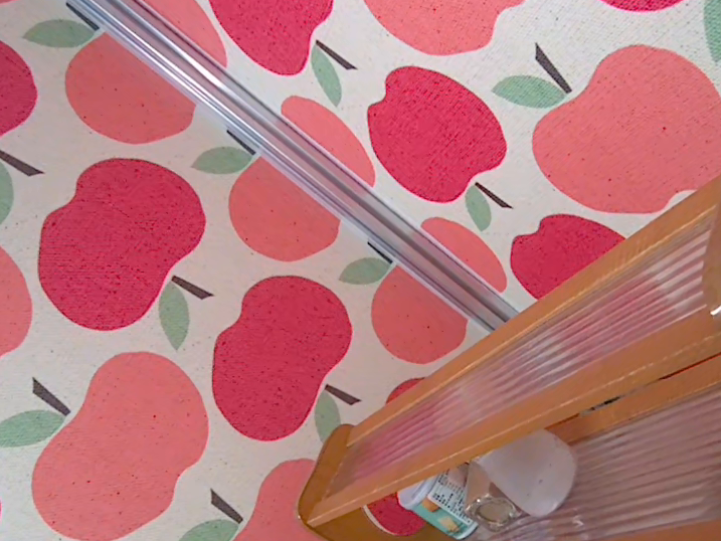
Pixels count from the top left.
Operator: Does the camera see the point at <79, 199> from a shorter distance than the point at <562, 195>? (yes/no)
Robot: No
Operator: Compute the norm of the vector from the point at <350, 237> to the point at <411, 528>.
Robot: 34 cm
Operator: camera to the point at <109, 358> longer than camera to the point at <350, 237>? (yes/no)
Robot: No
